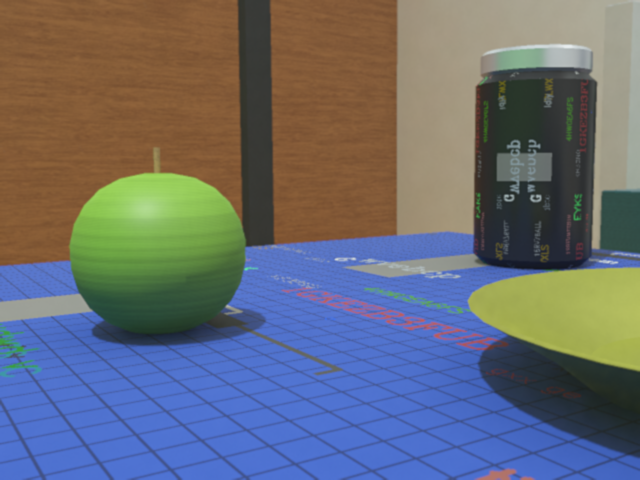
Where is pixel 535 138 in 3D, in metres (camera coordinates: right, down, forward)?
(0.127, -0.060, 0.430)

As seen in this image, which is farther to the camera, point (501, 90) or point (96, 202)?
point (501, 90)

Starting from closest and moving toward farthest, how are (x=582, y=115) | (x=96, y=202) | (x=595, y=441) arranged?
1. (x=595, y=441)
2. (x=96, y=202)
3. (x=582, y=115)

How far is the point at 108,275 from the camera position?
0.848ft

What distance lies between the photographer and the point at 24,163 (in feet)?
10.562

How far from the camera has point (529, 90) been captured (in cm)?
42.8

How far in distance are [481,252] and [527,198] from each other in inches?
1.86

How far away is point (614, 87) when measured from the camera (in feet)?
9.235

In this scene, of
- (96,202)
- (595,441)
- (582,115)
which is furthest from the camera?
(582,115)

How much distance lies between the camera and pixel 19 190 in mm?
3215

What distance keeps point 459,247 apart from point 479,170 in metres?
0.111

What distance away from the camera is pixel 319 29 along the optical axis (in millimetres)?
4200

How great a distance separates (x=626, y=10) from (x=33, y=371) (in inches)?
116.18

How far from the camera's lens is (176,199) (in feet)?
0.870

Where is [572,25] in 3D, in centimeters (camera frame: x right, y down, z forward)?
(127.0, -107.9, 365.7)

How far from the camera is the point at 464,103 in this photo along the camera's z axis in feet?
13.854

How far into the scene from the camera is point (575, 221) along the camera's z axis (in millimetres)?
438

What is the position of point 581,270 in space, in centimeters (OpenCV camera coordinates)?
(10.5, 1.2, 29.2)

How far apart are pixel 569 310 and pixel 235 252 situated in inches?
4.94

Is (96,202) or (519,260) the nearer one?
(96,202)

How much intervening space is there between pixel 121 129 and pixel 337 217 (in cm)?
145.0

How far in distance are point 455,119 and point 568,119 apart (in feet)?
12.995

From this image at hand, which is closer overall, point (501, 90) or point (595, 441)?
point (595, 441)
